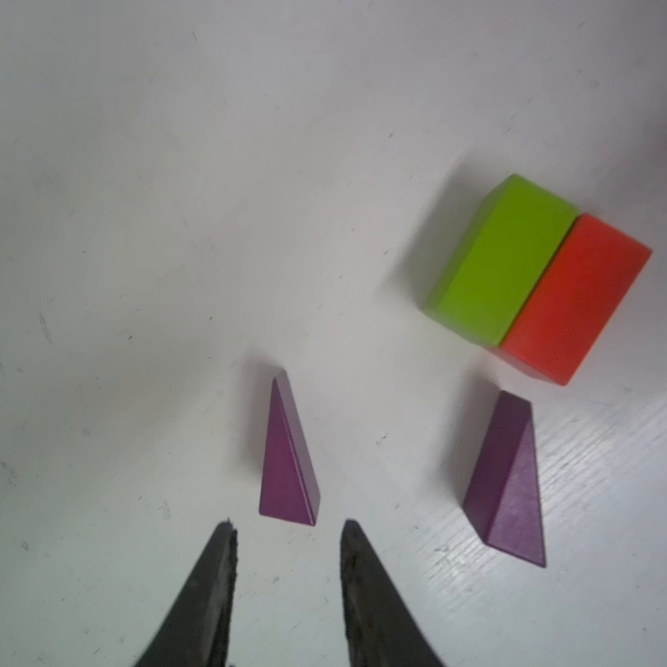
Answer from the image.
Gripper-view vertical move to the green block at (524,218) - up
required gripper move to reach the red block at (598,262) - right by 5in / up by 2in / forward by 3in
the green block at (524,218) depth along approach from fingertips - 4in
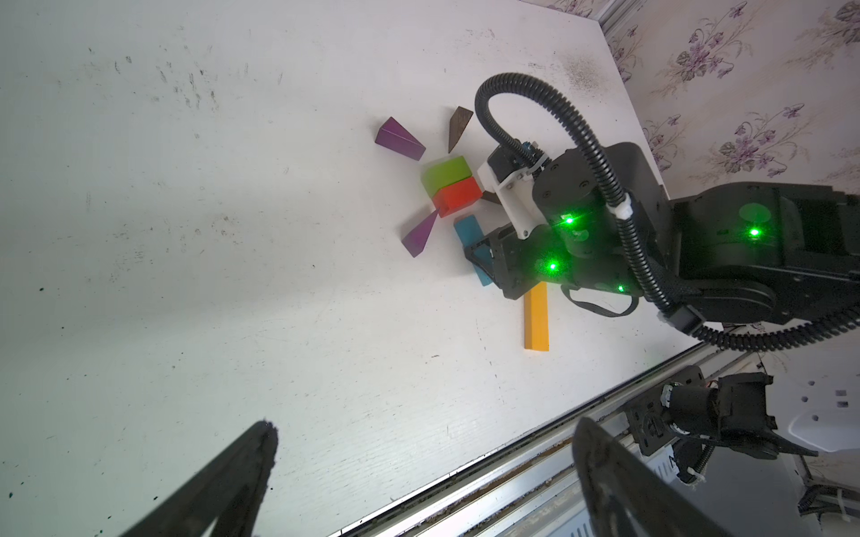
required gripper move to reach the green block at (449,172) - right by 1in / up by 0in / forward by 14in
